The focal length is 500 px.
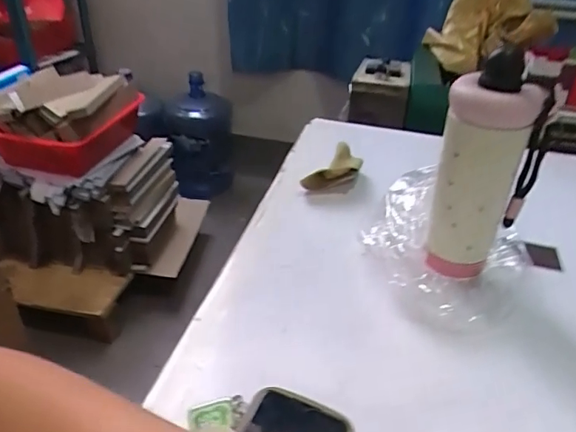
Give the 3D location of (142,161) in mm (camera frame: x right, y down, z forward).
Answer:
(-427, -159, 1474)

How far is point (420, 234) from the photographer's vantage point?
51.9 cm

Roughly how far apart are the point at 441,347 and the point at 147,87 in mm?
2034

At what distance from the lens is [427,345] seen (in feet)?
1.530

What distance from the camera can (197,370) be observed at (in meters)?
0.438

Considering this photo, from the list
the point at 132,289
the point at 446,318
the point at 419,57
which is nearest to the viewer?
the point at 446,318

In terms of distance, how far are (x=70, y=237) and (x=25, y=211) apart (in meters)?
0.138

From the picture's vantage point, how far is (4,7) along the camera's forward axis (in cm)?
166.9

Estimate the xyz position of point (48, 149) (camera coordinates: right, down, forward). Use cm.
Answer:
(-61.1, -16.9, 128.2)

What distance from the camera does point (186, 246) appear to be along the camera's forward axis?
1.821m

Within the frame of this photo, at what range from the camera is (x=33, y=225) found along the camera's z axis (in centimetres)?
142.5

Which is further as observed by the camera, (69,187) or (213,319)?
(69,187)

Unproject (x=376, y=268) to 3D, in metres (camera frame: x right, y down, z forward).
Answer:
(0.093, 0.055, 0.529)

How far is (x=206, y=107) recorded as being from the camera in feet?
6.940

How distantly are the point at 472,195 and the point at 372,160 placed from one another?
1.320ft

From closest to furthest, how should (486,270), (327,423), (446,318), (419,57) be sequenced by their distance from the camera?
(327,423) → (446,318) → (486,270) → (419,57)

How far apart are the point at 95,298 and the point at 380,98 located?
0.981 m

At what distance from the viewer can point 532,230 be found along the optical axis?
0.614 meters

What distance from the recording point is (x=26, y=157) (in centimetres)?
131.7

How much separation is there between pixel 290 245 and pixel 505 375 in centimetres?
25.8

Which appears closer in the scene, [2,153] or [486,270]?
[486,270]

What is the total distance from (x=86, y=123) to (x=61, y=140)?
0.289 ft

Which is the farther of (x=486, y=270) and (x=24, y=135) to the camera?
(x=24, y=135)
